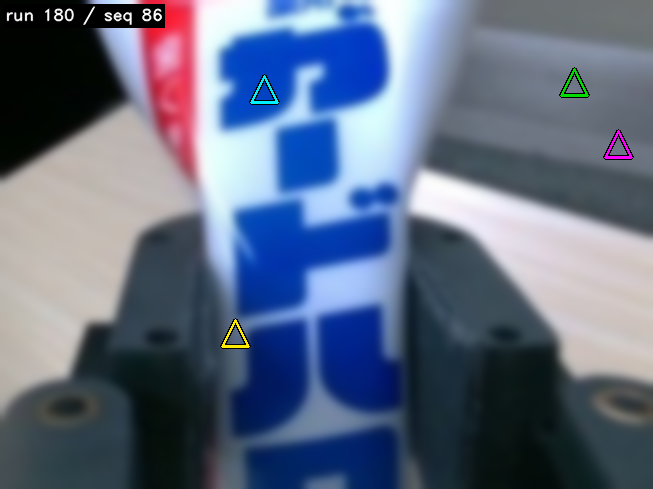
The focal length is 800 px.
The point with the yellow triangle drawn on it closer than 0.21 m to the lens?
yes
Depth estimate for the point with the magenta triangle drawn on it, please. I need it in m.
1.616 m
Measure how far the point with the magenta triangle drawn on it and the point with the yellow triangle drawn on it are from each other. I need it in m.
1.642 m
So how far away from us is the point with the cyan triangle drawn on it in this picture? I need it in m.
0.086 m
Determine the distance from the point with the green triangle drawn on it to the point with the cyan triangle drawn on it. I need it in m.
1.608 m
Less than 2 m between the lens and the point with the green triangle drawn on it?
yes
